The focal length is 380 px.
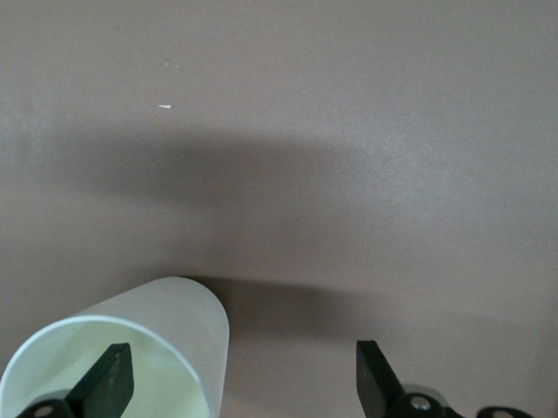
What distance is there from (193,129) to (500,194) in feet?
0.506

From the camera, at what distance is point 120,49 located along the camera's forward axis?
0.189m

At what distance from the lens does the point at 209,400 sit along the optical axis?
0.397 feet

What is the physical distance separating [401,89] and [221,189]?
100 mm

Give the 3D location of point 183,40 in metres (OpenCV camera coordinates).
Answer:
(-0.047, -0.084, 0.187)

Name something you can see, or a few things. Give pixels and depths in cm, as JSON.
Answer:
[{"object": "cup", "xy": [163, 342], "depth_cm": 12.0}]

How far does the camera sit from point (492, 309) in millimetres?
192

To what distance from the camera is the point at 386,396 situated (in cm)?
11.3

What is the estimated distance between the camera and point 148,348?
0.202m

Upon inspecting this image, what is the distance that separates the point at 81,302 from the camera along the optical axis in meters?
0.204

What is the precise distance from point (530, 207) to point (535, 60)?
69mm

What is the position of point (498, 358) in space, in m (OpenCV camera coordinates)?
(0.111, 0.076, 0.194)

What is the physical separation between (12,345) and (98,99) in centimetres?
14.7

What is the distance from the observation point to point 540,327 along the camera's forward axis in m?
0.192

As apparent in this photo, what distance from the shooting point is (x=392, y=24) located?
181 millimetres
